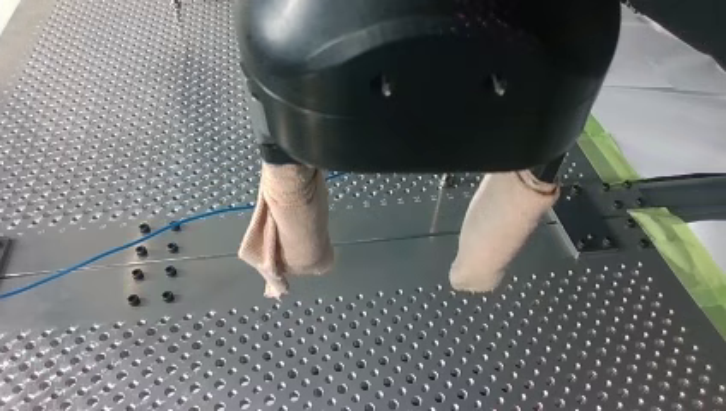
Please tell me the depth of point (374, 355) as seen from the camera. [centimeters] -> Close to 46.3 centimeters.
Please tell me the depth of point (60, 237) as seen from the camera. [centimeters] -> Close to 53.6 centimeters.
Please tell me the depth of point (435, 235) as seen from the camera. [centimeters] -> Close to 56.6 centimeters.
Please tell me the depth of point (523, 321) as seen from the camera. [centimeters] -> Close to 49.7 centimeters.
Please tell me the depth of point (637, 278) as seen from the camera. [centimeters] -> Close to 54.0 centimeters.
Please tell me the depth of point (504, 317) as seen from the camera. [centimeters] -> Close to 49.9 centimeters.
